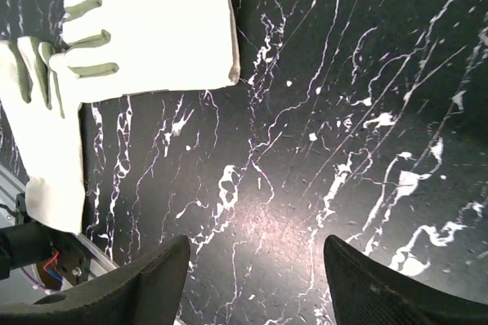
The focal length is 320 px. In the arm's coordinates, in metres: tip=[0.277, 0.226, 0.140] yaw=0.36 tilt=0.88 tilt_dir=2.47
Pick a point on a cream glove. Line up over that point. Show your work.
Cream glove: pixel (44, 124)
Going straight down, the gripper lands at: (343, 205)
Offset right in the picture ~ -0.420 m
Offset up in the picture ~ 0.082 m
Picture right, in the arm's axes = (cos(yaw), sin(yaw)) = (cos(0.36), sin(0.36)) = (0.936, 0.352)
Picture up, in the arm's axes = (-sin(yaw), cos(yaw)) = (-0.352, 0.936)
Move = offset right * picture right + offset up * picture up = -0.420 * (0.936, 0.352) + 0.082 * (-0.352, 0.936) = (-0.422, -0.071) m
Target = tip + move = (0.277, 0.226) + (-0.422, -0.071) = (-0.145, 0.155) m
Distance to move = sqrt((-0.422)**2 + (-0.071)**2) = 0.428 m
Lined up before moving (within 0.02 m)? 0.428 >= 0.02, so no
